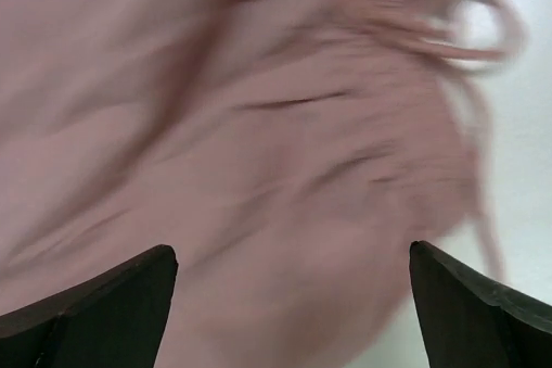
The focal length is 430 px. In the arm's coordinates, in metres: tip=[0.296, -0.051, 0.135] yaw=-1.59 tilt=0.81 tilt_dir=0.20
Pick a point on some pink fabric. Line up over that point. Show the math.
Pink fabric: pixel (219, 96)
Where the gripper would land: (340, 211)
Offset right in the image ≈ -0.074 m
Offset up in the image ≈ 0.072 m
Image right, in the arm's axes = (cos(yaw), sin(yaw)) = (cos(-1.59), sin(-1.59)) = (-0.019, -1.000)
Image up, in the arm's axes = (-sin(yaw), cos(yaw)) = (1.000, -0.019)
Move = offset right × image right + offset up × image up = -0.074 × (-0.019, -1.000) + 0.072 × (1.000, -0.019) = (0.073, 0.073) m
Target = tip + move = (0.296, -0.051) + (0.073, 0.073) = (0.369, 0.022) m
Distance to move = √(0.073² + 0.073²) = 0.103 m
Already lined up (within 0.02 m)? 0.103 ≥ 0.02, so no
